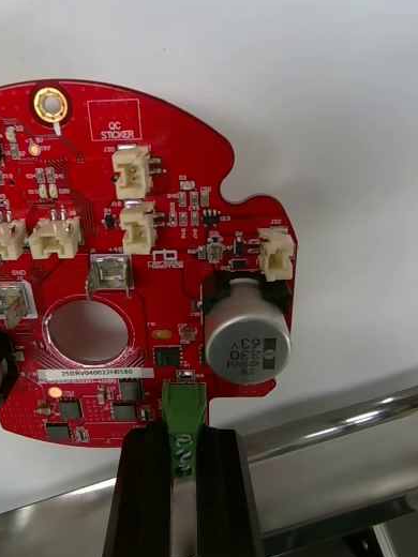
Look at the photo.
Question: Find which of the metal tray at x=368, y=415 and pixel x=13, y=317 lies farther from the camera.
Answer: the metal tray at x=368, y=415

